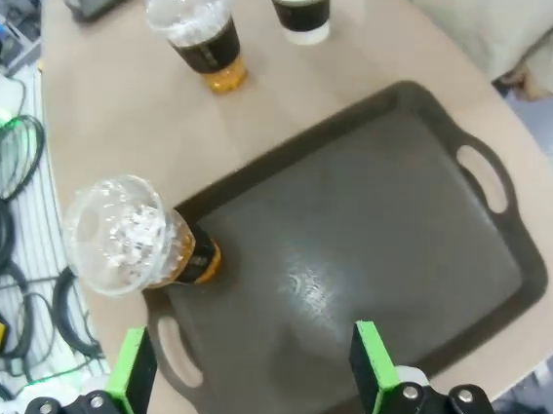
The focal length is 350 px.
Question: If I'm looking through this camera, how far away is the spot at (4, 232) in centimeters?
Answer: Around 62.9 centimeters.

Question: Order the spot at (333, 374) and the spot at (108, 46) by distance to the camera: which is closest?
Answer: The spot at (333, 374).

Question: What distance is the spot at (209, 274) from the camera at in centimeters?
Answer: Around 35.6 centimeters.

